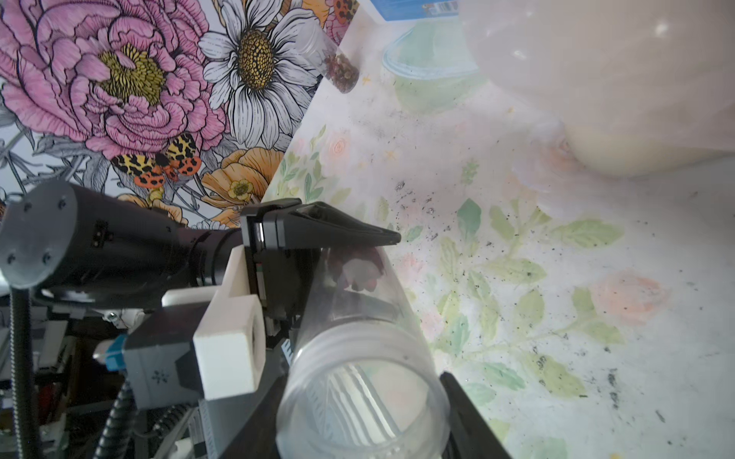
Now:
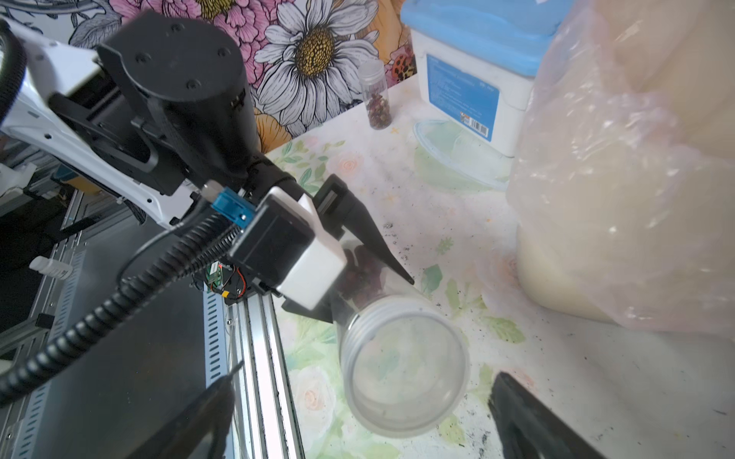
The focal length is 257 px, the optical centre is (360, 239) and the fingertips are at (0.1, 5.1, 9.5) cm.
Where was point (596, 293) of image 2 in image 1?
[689, 135]
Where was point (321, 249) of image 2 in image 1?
[209, 340]
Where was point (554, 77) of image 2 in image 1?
out of view
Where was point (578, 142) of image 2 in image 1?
out of view
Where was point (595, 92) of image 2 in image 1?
out of view
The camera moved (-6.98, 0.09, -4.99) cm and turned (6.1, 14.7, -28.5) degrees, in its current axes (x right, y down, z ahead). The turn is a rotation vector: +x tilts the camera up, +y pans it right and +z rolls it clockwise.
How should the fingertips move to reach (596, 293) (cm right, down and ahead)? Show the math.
In image 1: (689, 135)
Lens distortion: small
Without the rotation = (689, 135) rotated by (-6.1, -14.7, 28.5) degrees = (557, 299)
Parallax in x = 557 − 596 = -39 px
Pixels from centre = 557 − 360 = 197 px
Depth = (focal length × move right − pixels from centre × move ahead) / parallax = (257 × (-6.98) − 197 × (-4.99)) / (-39) = (-1793.86 − (-983.03)) / (-39) = -810.83 / (-39) = 20.8 cm
Right of the camera ≈ 19.1 cm
Down from the camera ≈ 4.0 cm
Offset = (right, down, depth) − fingertips = (19.1, 4.0, 20.8) − (0.1, 5.1, 9.5) = (19.0, -1.1, 11.3) cm
Between the fingers? no
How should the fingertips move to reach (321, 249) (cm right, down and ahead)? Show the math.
In image 1: (209, 340)
Lens distortion: small
Without the rotation = (209, 340) rotated by (-6.1, -14.7, 28.5) degrees = (44, 272)
Parallax in x = 44 − 321 = -277 px
Pixels from centre = 44 − 360 = -316 px
Depth = (focal length × move right − pixels from centre × move ahead) / parallax = (257 × (-6.98) − (-316) × (-4.99)) / (-277) = (-1793.86 − 1576.84) / (-277) = -3370.7 / (-277) = 12.2 cm
Right of the camera = (x − centre x) × depth / focal length = (321 − 360) × 12.2 / 257 = -1.9 cm
Down from the camera = (y − centre y) × depth / focal length = (249 − 239) × 12.2 / 257 = 0.5 cm
Offset = (right, down, depth) − fingertips = (-1.9, 0.5, 12.2) − (0.1, 5.1, 9.5) = (-2.0, -4.6, 2.7) cm
Between the fingers? no
